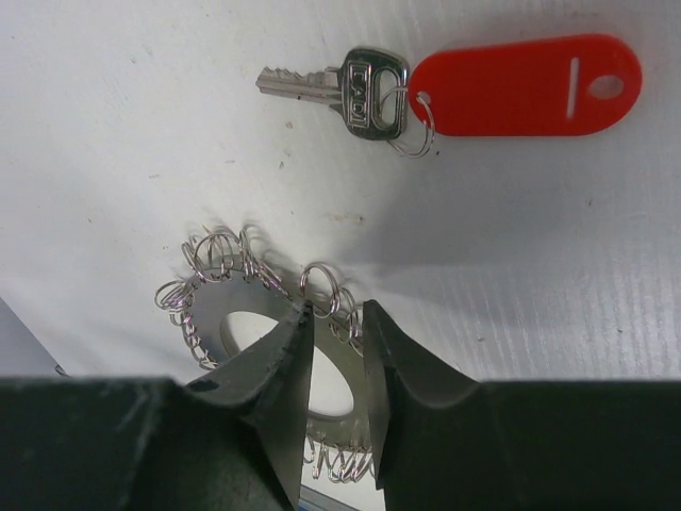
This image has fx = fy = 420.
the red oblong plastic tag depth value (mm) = 84
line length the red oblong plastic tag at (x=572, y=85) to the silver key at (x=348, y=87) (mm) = 58
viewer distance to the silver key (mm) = 117
